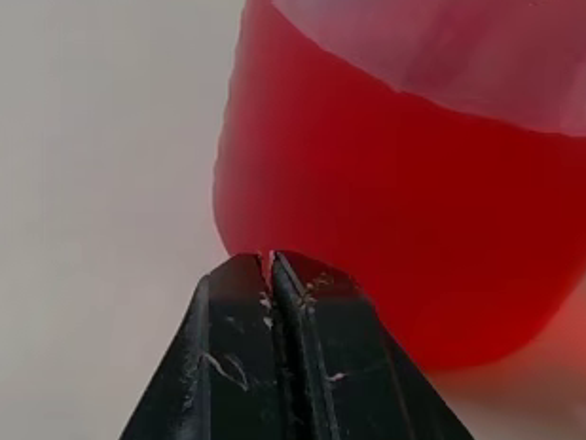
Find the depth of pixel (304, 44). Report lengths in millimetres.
125
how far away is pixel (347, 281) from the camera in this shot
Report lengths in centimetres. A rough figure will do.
8
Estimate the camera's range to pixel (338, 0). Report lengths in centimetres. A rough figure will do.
12
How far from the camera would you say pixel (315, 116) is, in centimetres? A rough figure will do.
13
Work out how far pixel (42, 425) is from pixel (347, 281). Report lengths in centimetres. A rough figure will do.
7
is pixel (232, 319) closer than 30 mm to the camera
no
